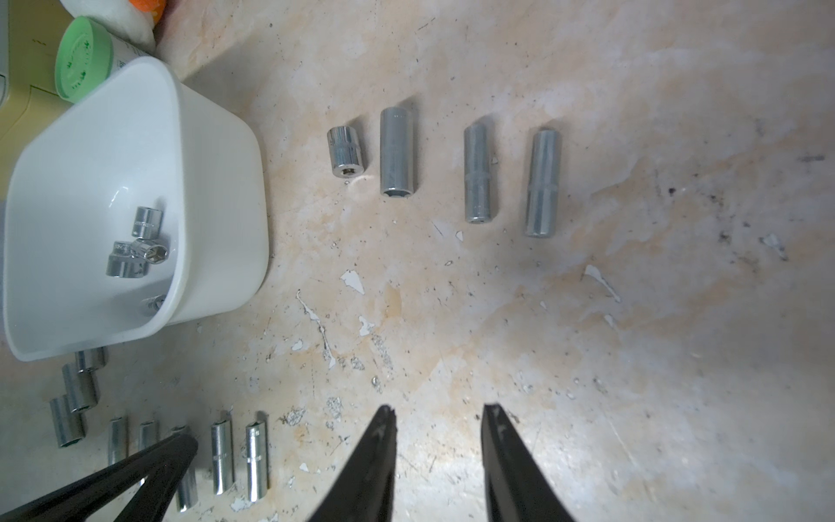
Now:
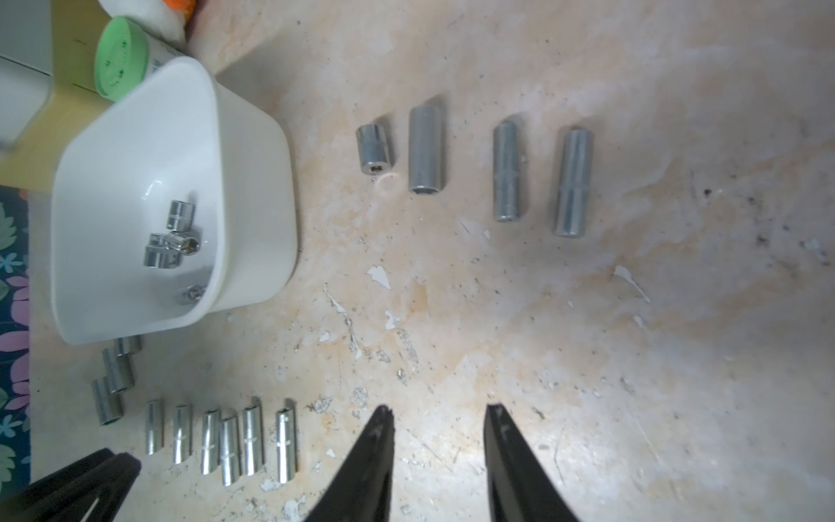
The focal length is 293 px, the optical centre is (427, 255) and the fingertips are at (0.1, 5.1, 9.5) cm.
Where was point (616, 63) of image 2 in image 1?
[582, 65]
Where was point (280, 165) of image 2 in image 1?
[250, 169]
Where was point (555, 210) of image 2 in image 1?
[526, 210]
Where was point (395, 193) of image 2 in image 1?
[368, 196]
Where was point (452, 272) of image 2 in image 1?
[426, 275]
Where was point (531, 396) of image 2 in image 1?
[506, 400]
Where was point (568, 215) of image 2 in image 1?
[538, 215]
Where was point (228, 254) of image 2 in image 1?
[190, 261]
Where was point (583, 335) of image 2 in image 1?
[556, 336]
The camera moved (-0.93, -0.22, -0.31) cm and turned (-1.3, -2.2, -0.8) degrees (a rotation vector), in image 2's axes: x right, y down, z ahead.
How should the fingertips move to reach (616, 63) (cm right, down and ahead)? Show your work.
In image 1: (582, 65)
Lens distortion: small
Corrected for the turn = (582, 65) rotated by (1.3, 2.2, 0.8) degrees = (602, 53)
Parallax in x = 602 - 616 = -14 px
Pixels from centre = 602 - 427 = 175 px
Depth = (focal length * move right - pixels from centre * move ahead) / parallax = (293 * (-0.93) - 175 * (-0.31)) / (-14) = (-272.49 - (-54.25)) / (-14) = -218.24 / (-14) = 15.6 cm
Right of the camera ≈ 10.0 cm
Down from the camera ≈ -9.6 cm
Offset = (right, down, depth) - fingertips = (10.0, -9.6, 15.6) - (0.1, 5.1, 9.5) = (9.9, -14.7, 6.1) cm
Is that point where the fingertips would close? no
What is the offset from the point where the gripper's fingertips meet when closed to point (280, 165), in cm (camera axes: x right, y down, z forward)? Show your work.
In image 1: (250, 169)
Lens distortion: small
Corrected for the turn = (250, 169) rotated by (1.3, 2.2, 0.8) degrees = (265, 161)
Parallax in x = 265 - 280 = -15 px
Pixels from centre = 265 - 427 = -162 px
Depth = (focal length * move right - pixels from centre * move ahead) / parallax = (293 * (-0.93) - (-162) * (-0.31)) / (-15) = (-272.49 - 50.22) / (-15) = -322.71 / (-15) = 21.5 cm
Right of the camera ≈ -10.9 cm
Down from the camera ≈ -6.2 cm
Offset = (right, down, depth) - fingertips = (-10.9, -6.2, 21.5) - (0.1, 5.1, 9.5) = (-11.0, -11.3, 12.0) cm
Is that point where the fingertips would close? no
